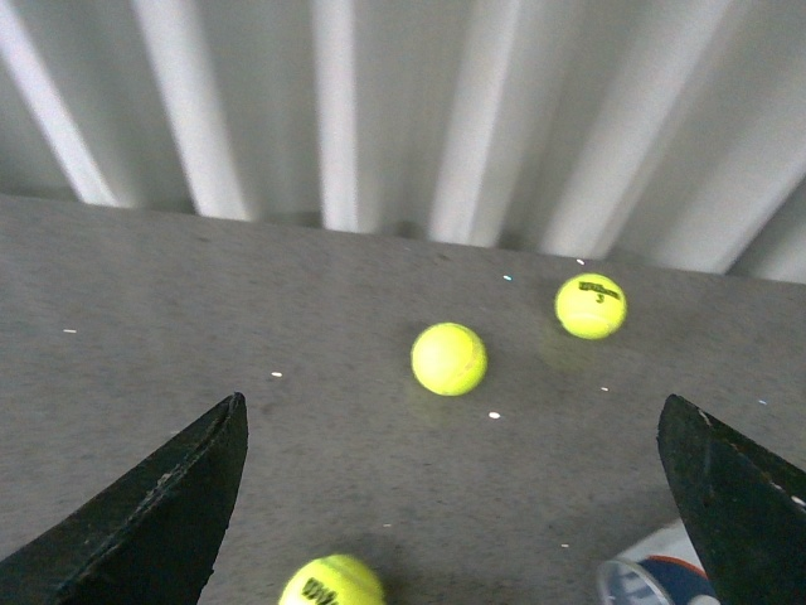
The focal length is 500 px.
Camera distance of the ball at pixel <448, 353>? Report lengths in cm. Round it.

About 43 centimeters

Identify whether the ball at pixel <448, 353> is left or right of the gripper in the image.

Right

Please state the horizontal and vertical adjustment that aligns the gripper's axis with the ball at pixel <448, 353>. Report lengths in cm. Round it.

Right by 3 centimeters, then down by 18 centimeters

